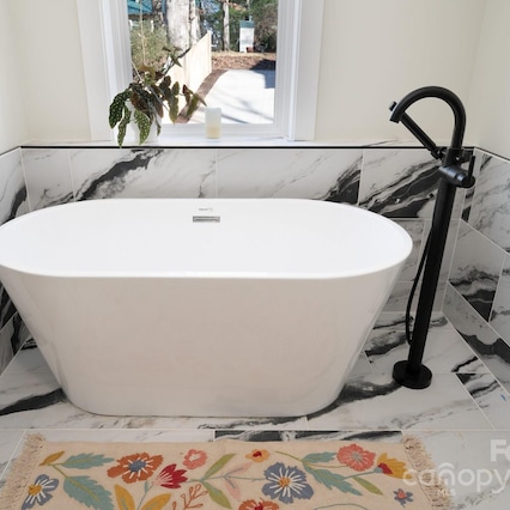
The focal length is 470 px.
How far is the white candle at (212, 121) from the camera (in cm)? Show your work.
Opposite edges: (213, 107), (213, 138)
Real size ≈ 15.2 cm
Apparent size = 138 - 107 = 31 px
Distance = focal length × real size / apparent size = 470 × 15.2 / 31 = 230.5 cm
